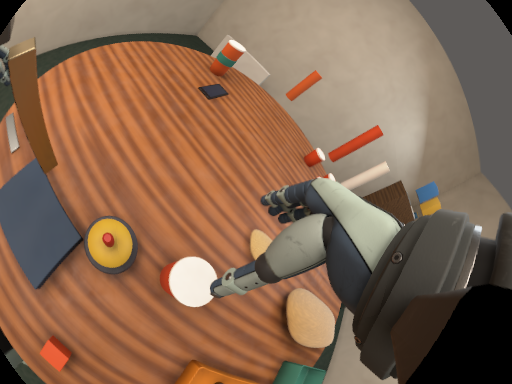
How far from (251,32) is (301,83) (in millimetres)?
1899

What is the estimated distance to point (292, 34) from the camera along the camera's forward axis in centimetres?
186.1

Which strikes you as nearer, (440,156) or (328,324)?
(328,324)

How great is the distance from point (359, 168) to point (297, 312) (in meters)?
2.788

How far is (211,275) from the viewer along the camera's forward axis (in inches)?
11.28

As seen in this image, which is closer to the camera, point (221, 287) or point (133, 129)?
point (221, 287)

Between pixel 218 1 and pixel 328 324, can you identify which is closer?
pixel 328 324

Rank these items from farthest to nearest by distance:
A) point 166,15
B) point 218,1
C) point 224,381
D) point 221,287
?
point 218,1
point 166,15
point 224,381
point 221,287

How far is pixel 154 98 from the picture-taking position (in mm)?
471

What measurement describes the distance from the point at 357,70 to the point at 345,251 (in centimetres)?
279.4

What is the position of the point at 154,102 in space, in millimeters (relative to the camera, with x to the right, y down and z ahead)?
(-325, -287, 467)

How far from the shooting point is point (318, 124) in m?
2.546

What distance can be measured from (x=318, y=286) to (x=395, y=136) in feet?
8.575

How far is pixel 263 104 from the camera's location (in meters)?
0.947

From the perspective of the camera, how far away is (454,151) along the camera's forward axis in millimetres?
1570

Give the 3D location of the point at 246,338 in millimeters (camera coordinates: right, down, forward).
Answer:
(-26, 395, 375)

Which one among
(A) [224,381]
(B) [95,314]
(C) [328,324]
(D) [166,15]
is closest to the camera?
(B) [95,314]

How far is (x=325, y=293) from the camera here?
67.1 cm

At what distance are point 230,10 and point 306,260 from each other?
3512 mm

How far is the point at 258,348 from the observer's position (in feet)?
1.242

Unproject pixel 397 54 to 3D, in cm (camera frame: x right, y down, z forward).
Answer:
(190.6, -185.2, 138.0)

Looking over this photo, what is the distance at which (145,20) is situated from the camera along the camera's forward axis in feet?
4.182

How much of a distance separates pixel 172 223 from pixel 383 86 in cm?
284.5
